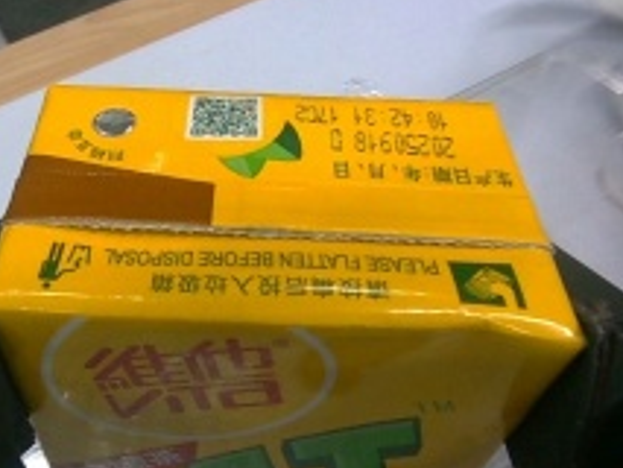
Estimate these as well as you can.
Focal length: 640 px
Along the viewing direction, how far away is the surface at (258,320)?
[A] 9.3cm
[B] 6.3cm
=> B
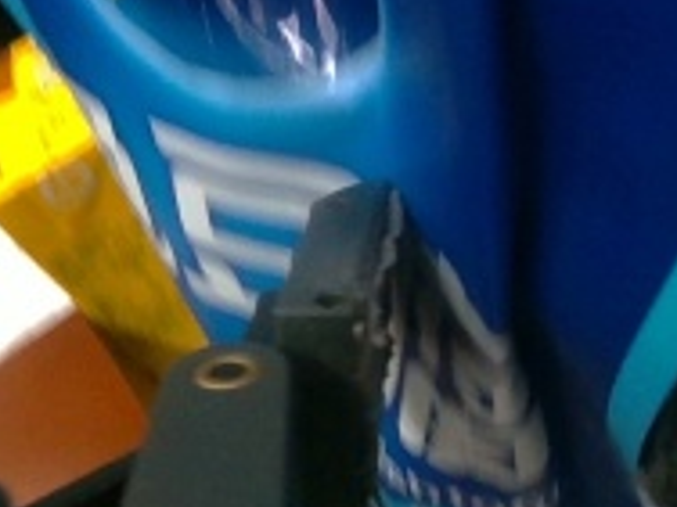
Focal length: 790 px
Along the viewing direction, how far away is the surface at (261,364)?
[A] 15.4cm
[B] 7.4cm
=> B
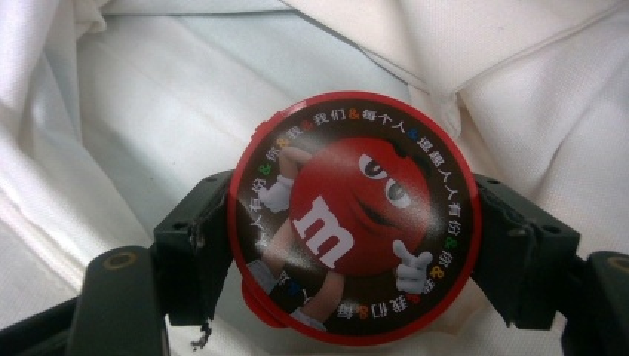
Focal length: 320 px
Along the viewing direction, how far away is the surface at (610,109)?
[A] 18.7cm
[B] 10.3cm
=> B
